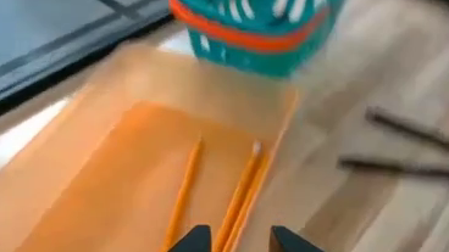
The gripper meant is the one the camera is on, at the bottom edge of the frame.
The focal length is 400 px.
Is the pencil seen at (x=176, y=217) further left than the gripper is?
yes
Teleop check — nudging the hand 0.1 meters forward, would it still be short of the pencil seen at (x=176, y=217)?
yes
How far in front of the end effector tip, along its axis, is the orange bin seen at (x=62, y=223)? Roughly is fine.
21 centimeters
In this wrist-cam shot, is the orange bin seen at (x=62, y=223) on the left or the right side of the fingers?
left
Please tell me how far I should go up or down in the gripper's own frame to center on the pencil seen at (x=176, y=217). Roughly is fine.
down 10 centimeters
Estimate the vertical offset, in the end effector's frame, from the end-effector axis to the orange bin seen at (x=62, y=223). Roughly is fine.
down 10 centimeters
